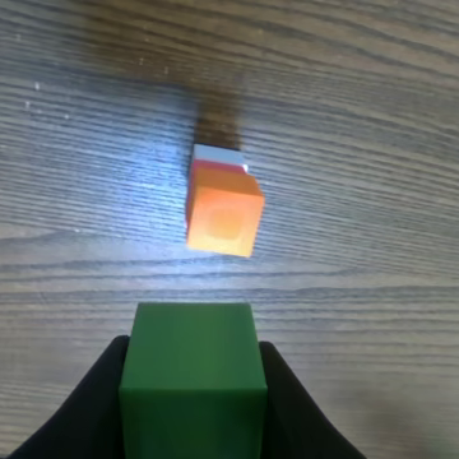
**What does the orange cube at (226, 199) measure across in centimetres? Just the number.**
2.8

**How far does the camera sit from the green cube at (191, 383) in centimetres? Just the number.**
7.2

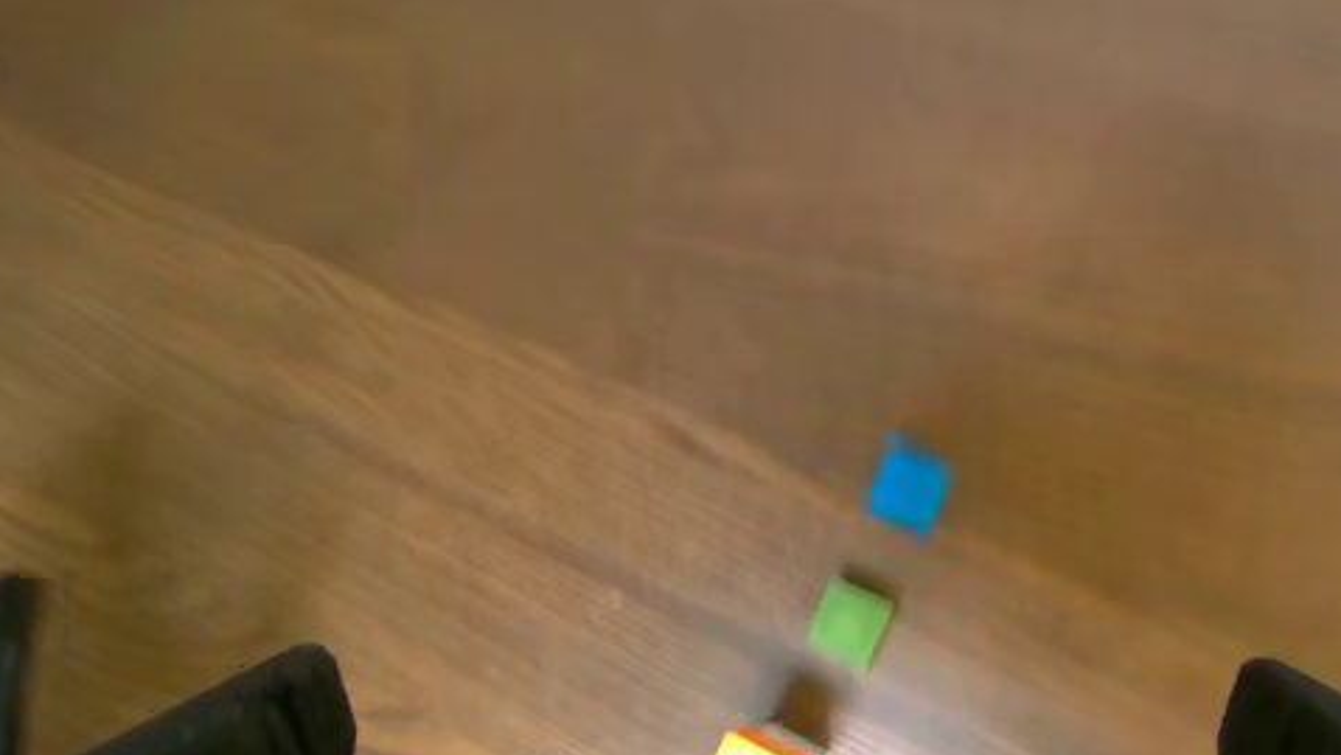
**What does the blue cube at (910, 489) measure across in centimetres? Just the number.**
2.7

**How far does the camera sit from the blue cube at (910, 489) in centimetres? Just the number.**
36.1

